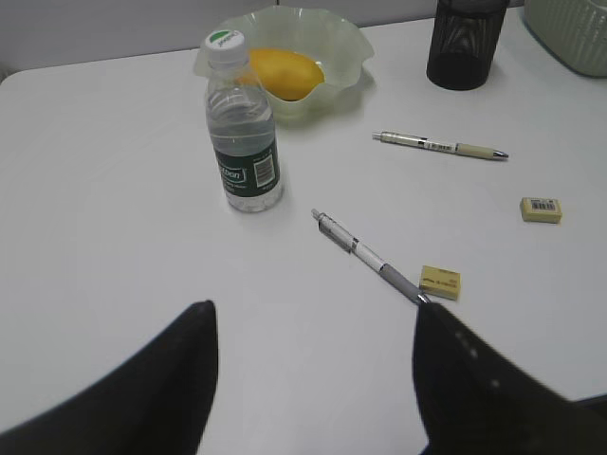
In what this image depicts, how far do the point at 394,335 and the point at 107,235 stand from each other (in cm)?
28.6

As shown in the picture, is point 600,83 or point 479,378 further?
point 600,83

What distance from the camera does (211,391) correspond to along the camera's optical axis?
0.374ft

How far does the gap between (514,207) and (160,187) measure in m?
0.36

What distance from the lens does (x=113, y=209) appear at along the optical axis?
48.2 cm

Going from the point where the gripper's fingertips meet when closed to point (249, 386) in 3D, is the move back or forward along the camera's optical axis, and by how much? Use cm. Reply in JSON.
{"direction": "forward", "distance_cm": 23.2}

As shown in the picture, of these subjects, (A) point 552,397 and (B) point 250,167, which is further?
(B) point 250,167

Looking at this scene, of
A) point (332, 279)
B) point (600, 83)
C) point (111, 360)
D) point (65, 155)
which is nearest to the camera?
point (111, 360)

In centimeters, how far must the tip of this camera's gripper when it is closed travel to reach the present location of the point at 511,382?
5.2

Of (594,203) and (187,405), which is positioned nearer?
(187,405)

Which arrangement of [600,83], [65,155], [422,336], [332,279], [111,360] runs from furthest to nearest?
[600,83], [65,155], [332,279], [111,360], [422,336]

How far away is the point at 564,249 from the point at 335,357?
233 mm

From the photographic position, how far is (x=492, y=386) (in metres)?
0.08

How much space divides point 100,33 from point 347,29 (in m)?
0.34

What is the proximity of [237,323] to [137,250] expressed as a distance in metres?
0.13

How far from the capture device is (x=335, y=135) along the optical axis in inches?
21.54

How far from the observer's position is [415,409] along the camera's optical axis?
0.34 m

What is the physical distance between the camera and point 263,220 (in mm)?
462

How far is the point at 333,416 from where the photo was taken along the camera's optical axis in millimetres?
335

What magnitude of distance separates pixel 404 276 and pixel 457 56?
0.30m

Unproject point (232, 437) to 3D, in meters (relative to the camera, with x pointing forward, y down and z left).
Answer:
(0.329, 0.160, 0.050)

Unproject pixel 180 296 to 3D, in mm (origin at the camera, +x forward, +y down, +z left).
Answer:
(407, 76, 107)

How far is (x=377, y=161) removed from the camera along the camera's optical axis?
1.684ft

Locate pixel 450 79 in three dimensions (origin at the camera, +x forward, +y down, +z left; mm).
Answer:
(590, -164, -184)

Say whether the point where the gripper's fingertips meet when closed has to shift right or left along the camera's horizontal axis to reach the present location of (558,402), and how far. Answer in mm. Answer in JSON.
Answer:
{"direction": "right", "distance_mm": 38}

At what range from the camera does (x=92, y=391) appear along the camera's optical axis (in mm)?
78

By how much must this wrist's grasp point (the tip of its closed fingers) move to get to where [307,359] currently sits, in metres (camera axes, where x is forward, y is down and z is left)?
(0.244, 0.082, 0.000)
